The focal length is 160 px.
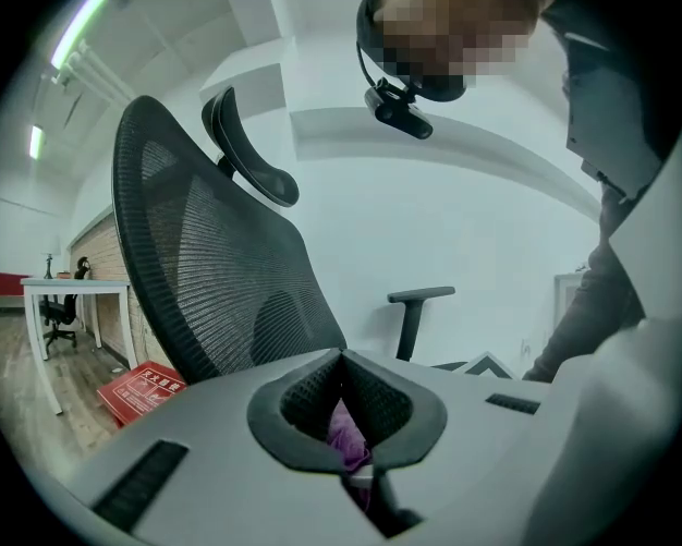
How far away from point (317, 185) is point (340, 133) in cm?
28.3

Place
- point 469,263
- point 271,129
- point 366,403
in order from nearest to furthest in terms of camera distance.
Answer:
point 366,403, point 271,129, point 469,263

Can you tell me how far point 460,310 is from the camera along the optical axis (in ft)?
1.971

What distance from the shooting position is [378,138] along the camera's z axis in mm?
660

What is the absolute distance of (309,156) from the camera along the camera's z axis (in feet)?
2.248

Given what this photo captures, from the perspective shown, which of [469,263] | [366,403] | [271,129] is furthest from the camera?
[469,263]

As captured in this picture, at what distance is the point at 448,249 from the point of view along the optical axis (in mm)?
628

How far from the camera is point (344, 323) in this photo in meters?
0.609

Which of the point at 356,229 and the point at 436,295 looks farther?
the point at 356,229

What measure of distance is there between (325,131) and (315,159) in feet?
0.459

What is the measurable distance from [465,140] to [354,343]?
47.73 inches

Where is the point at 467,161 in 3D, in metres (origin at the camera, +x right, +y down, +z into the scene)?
(0.706, -0.610, 0.673)

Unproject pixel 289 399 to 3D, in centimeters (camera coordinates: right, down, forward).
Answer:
(-2.3, 5.6, 6.1)

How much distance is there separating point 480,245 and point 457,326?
0.385m

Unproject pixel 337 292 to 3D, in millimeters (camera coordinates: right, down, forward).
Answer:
(-15, 75, 621)

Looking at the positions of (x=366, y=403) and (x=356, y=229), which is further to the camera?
(x=356, y=229)

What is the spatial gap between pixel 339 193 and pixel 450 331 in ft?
2.454

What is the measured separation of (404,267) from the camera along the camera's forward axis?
625 mm

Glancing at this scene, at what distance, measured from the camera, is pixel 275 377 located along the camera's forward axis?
6.7 centimetres

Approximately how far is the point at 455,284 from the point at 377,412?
0.713 metres

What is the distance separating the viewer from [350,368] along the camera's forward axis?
91mm

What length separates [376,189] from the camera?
660 millimetres

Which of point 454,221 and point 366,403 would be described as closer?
point 366,403
